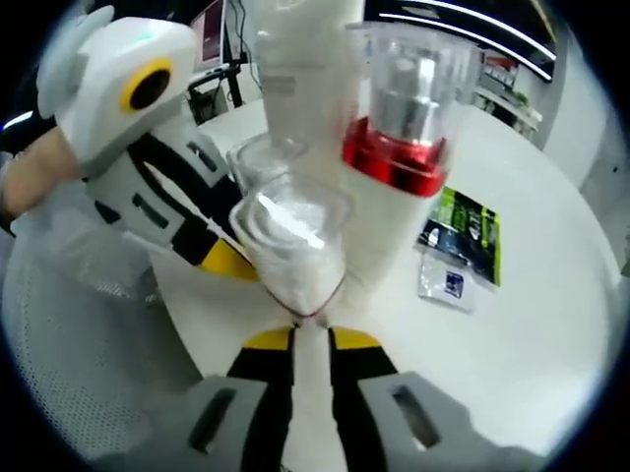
Depth to the surface at (195, 305), please. Answer in millimetres.
Answer: 157 mm.
How far is the surface at (221, 250) from me, looking through this camera (millimetres)?
Answer: 114 mm.
Compute the norm of the vector from the surface at (173, 107) to the surface at (168, 327). Answer in millimetres.
Answer: 186 mm.
